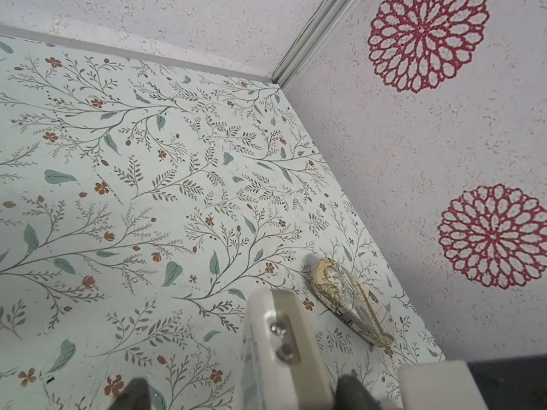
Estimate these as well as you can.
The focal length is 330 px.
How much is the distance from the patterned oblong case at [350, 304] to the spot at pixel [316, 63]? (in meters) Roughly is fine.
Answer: 0.54m
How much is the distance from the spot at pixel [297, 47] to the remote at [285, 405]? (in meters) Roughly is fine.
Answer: 0.82m
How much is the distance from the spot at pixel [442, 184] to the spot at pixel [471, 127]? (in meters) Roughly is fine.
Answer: 0.11m
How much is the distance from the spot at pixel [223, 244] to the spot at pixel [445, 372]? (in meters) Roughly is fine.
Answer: 0.37m
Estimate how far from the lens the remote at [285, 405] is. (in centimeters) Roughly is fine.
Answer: 8cm
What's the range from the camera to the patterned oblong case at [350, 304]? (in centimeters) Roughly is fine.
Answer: 50cm
